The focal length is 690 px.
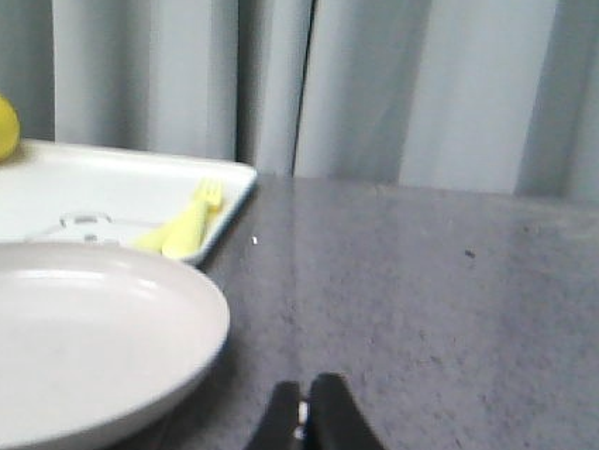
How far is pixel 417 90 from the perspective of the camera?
2.338 feet

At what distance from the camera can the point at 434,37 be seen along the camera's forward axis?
0.691 metres

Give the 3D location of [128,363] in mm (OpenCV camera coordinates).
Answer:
(-82, 66, 333)

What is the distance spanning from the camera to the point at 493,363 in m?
0.362

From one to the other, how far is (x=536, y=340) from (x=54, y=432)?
26.7cm

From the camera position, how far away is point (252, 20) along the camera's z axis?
69.5 cm

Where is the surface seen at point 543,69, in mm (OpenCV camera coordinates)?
(232, -147, 667)

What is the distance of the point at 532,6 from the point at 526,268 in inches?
11.06

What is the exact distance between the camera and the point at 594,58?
68.4 centimetres

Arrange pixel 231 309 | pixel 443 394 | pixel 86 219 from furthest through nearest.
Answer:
pixel 86 219 → pixel 231 309 → pixel 443 394

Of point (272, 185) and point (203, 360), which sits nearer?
point (203, 360)

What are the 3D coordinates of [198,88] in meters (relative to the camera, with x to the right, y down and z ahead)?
(-0.101, -0.136, 0.695)

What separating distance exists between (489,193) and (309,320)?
1.147 feet

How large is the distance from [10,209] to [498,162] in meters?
0.458

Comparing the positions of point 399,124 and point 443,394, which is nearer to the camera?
point 443,394

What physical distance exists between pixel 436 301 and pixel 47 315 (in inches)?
9.04

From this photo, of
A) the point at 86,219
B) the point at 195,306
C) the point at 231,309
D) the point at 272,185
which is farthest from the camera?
the point at 272,185

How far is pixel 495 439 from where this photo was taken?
29.7 centimetres

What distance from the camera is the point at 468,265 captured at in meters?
0.500

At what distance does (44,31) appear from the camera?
0.726 metres

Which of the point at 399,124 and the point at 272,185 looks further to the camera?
the point at 399,124

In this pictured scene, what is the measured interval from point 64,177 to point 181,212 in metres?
0.142

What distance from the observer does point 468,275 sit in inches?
18.94
